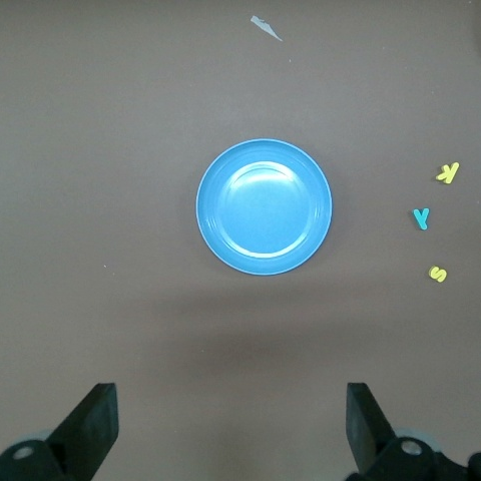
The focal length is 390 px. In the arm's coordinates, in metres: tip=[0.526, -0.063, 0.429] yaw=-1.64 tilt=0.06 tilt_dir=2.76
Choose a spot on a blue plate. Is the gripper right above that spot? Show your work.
Blue plate: at (265, 206)
Going straight down, the gripper lands at: (256, 244)
Offset right in the image ≈ 0.013 m
Offset up in the image ≈ 0.056 m
Image right, in the arm's axes = (cos(yaw), sin(yaw)) = (cos(-1.64), sin(-1.64)) = (-0.069, -0.998)
Image up, in the arm's axes = (-sin(yaw), cos(yaw)) = (0.998, -0.069)
Move = offset right * image right + offset up * image up = 0.013 * (-0.069, -0.998) + 0.056 * (0.998, -0.069) = (0.055, -0.017) m
Target = tip + move = (0.526, -0.063) + (0.055, -0.017) = (0.581, -0.080) m
Length of the move = sqrt(0.055^2 + (-0.017)^2) = 0.058 m
Lined up (within 0.02 m)? 0.058 >= 0.02, so no
